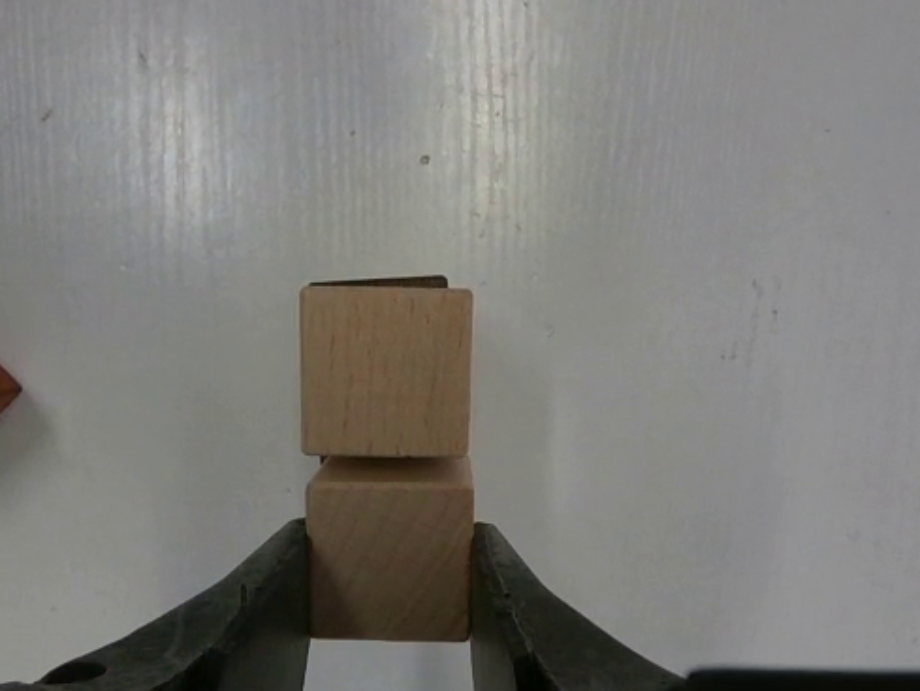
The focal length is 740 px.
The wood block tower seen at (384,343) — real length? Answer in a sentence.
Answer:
That's around 65 mm.
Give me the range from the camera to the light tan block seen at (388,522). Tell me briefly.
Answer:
133 mm or so.
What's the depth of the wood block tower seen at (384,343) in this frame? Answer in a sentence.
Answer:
It's 127 mm away.
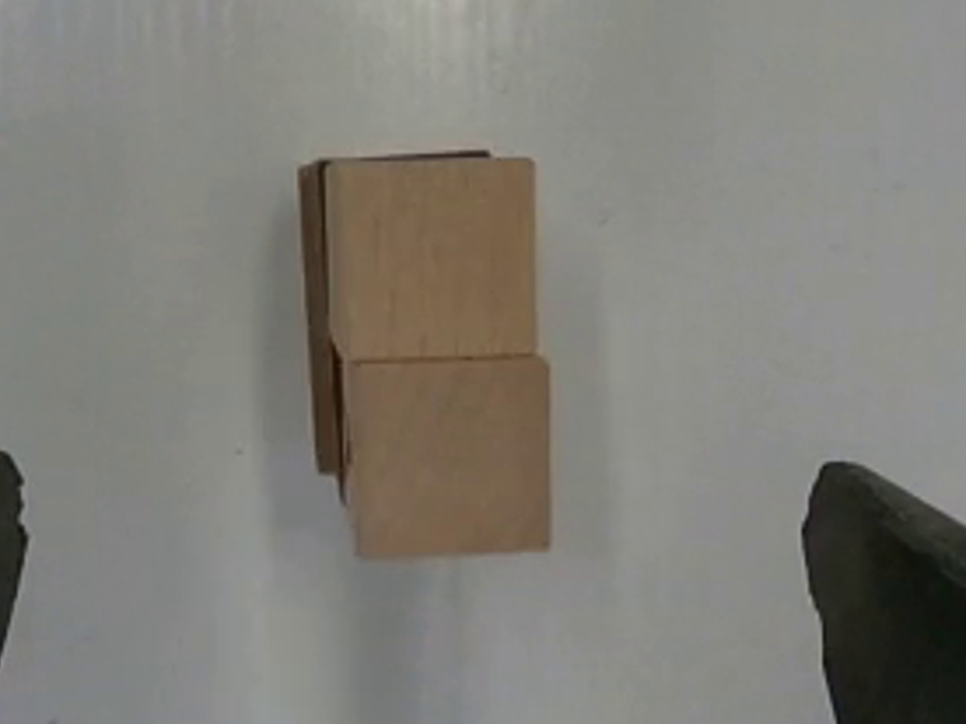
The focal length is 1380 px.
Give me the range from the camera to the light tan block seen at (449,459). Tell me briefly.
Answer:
205 mm or so.
